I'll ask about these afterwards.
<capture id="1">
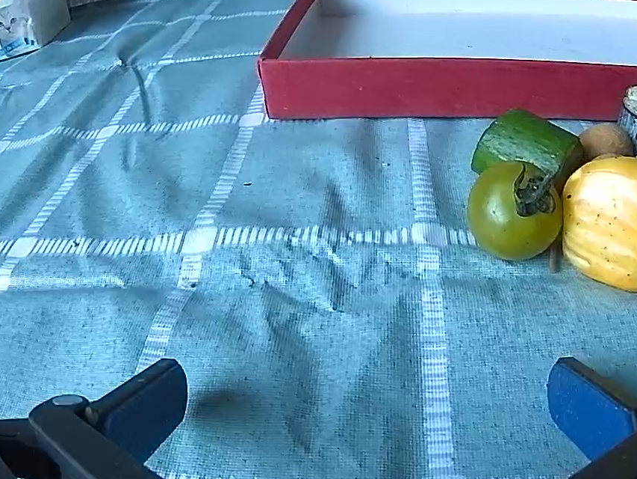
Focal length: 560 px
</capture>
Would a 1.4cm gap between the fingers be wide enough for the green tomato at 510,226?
No.
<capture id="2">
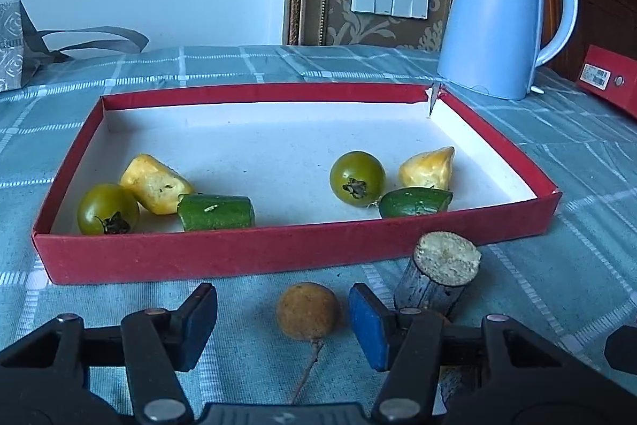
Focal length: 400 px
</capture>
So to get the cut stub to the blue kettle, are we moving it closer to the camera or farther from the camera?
farther
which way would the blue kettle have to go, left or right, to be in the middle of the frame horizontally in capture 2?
left
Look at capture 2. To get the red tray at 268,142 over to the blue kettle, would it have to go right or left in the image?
right
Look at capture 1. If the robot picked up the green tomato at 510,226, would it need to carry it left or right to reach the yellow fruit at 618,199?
right
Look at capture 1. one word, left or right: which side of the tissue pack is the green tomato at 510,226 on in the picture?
right
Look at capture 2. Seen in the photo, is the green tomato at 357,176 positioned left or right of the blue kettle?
left
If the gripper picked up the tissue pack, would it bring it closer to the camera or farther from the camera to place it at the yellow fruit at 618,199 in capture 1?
closer
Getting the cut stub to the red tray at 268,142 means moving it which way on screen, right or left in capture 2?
left
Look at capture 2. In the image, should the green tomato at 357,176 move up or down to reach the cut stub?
down
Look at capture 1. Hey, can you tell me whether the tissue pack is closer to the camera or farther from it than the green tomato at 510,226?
farther
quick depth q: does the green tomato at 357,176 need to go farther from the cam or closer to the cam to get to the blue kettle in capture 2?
farther
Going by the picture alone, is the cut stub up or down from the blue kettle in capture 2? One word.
down
